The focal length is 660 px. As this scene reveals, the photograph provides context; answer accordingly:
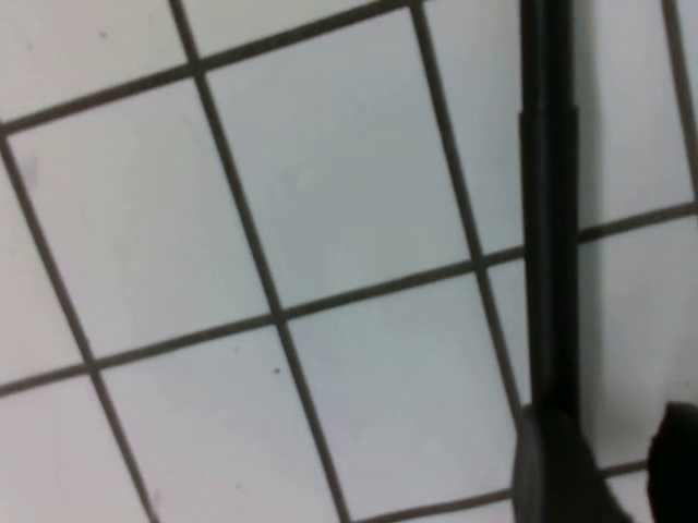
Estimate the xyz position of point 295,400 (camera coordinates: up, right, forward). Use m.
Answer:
(-0.024, -0.010, 0.128)

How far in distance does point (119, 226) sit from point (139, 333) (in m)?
0.02

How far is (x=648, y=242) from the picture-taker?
0.373ft

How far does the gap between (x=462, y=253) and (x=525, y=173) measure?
0.02 metres

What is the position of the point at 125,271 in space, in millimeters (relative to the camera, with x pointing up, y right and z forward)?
(1, -40, 120)

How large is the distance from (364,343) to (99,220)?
5.2 centimetres

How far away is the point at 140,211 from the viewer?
0.383ft

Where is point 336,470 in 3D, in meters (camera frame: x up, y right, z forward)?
(-0.038, -0.002, 0.131)

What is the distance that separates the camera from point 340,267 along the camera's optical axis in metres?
0.12

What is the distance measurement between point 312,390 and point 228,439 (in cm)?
2.0

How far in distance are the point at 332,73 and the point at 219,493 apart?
0.08 meters

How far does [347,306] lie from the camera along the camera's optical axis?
0.12 metres

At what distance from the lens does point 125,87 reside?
11.4 cm

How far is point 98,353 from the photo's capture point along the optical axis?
0.12m

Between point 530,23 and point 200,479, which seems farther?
point 200,479

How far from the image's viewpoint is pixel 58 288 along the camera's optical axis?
4.83 inches

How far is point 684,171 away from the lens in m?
0.11

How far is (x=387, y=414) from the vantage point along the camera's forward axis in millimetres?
127

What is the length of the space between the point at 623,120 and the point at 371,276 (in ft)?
0.16
